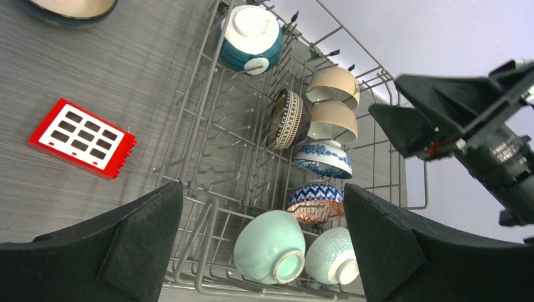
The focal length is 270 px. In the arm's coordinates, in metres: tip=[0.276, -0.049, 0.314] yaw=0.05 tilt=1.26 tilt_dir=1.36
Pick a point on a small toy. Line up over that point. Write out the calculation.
Small toy: pixel (75, 136)
Going straight down, the gripper lands at: (128, 214)
Offset right in the picture ≈ -0.079 m
Offset up in the picture ≈ 0.086 m
Picture right, in the arm's axes = (cos(yaw), sin(yaw)) = (cos(0.05), sin(0.05)) = (0.999, 0.050)
Picture up, in the arm's axes = (-sin(yaw), cos(yaw)) = (-0.050, 0.999)
Move = offset right × picture right + offset up × picture up = -0.079 × (0.999, 0.050) + 0.086 × (-0.050, 0.999) = (-0.083, 0.082) m
New position = tip + move = (0.276, -0.049) + (-0.083, 0.082) = (0.193, 0.033) m
Distance to move = √((-0.083)² + 0.082²) = 0.117 m
Lined up before moving (within 0.02 m)? 0.117 ≥ 0.02, so no
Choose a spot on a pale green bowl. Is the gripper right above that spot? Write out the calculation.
Pale green bowl: pixel (269, 248)
Going straight down, the gripper lands at: (128, 214)
Offset right in the picture ≈ 0.165 m
Offset up in the picture ≈ -0.045 m
Picture right, in the arm's axes = (cos(yaw), sin(yaw)) = (cos(0.05), sin(0.05)) = (0.999, 0.050)
Picture up, in the arm's axes = (-sin(yaw), cos(yaw)) = (-0.050, 0.999)
Move = offset right × picture right + offset up × picture up = 0.165 × (0.999, 0.050) + (-0.045) × (-0.050, 0.999) = (0.167, -0.037) m
New position = tip + move = (0.276, -0.049) + (0.167, -0.037) = (0.443, -0.086) m
Distance to move = √(0.167² + (-0.037)²) = 0.171 m
Lined up (within 0.02 m)? 0.171 ≥ 0.02, so no
